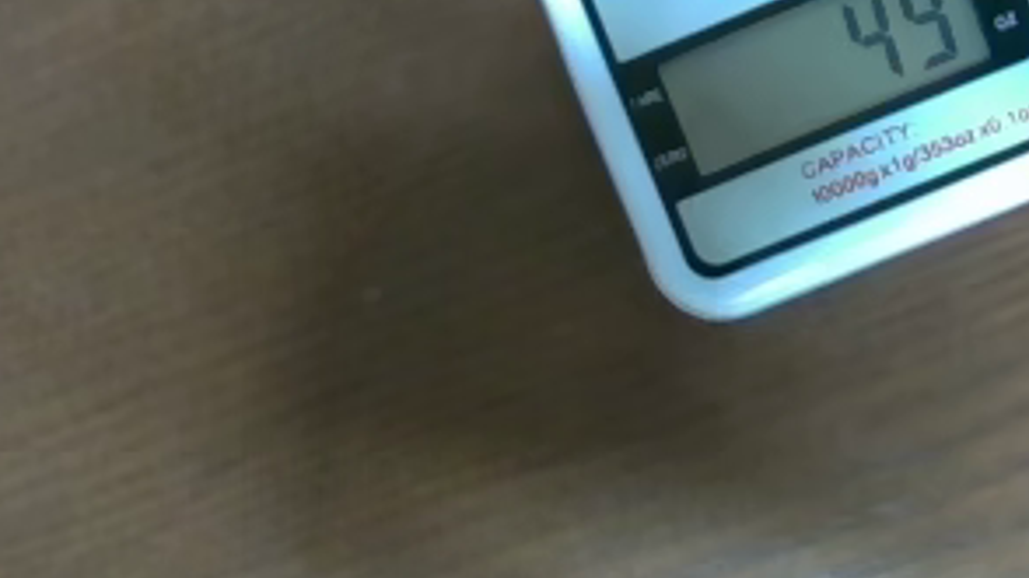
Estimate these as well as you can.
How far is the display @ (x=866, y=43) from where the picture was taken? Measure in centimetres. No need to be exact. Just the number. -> 18
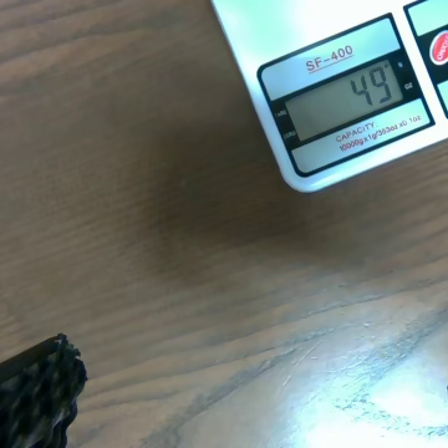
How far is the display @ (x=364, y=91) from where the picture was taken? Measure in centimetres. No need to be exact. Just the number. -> 18
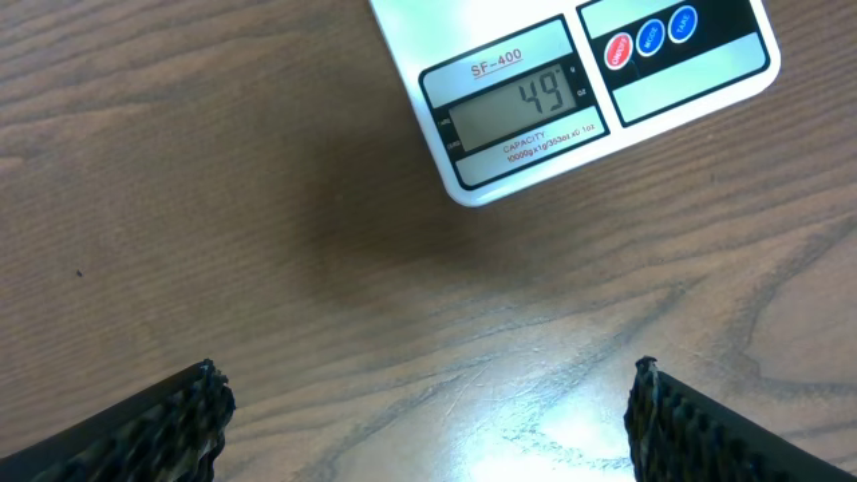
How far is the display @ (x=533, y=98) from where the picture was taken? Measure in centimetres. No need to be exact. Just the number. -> 18
